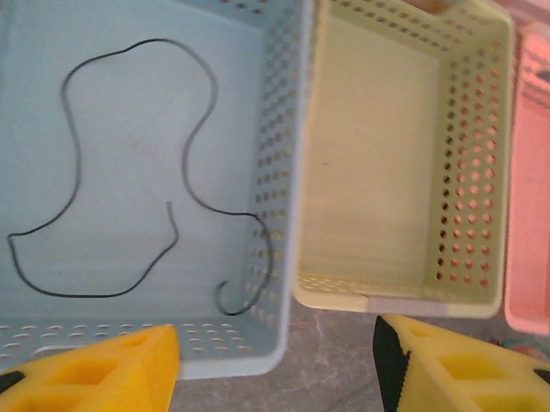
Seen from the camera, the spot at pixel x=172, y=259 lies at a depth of 273 millimetres.
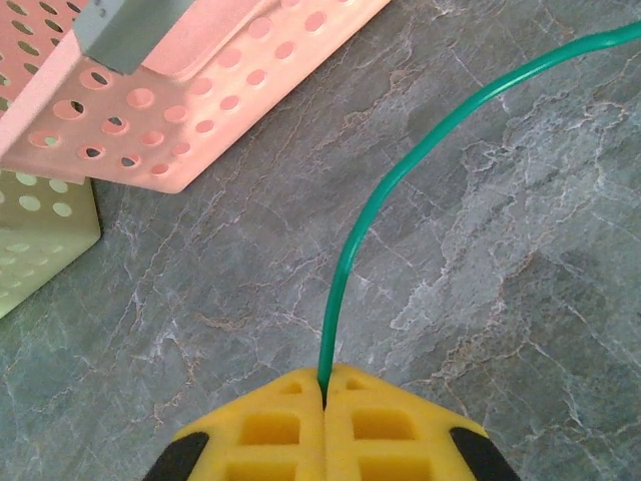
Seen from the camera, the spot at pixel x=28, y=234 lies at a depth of 188 millimetres.
